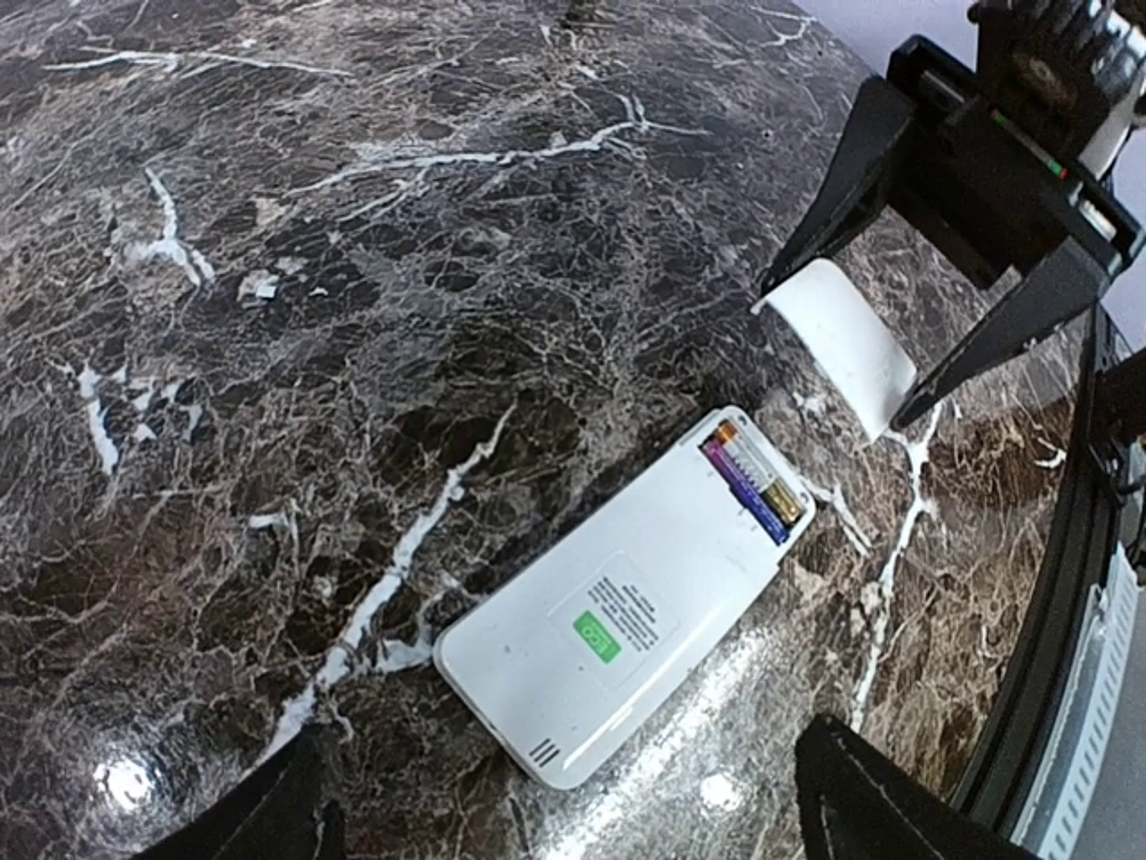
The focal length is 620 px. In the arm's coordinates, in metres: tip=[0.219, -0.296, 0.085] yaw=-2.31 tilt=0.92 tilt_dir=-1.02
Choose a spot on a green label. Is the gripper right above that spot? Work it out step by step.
Green label: at (586, 626)
Spot straight below the gripper: (487, 741)
Offset right in the image ≈ 0.026 m
Offset up in the image ≈ 0.031 m
Image right, in the arm's axes = (cos(yaw), sin(yaw)) = (cos(-2.31), sin(-2.31)) = (-0.674, -0.739)
Image up, in the arm's axes = (-sin(yaw), cos(yaw)) = (0.739, -0.674)
Move = offset right × image right + offset up × image up = 0.026 × (-0.674, -0.739) + 0.031 × (0.739, -0.674) = (0.005, -0.040) m
Target = tip + move = (0.219, -0.296) + (0.005, -0.040) = (0.224, -0.336) m
Distance to move = √(0.005² + (-0.040)²) = 0.040 m
Lined up (within 0.02 m)? 0.040 ≥ 0.02, so no
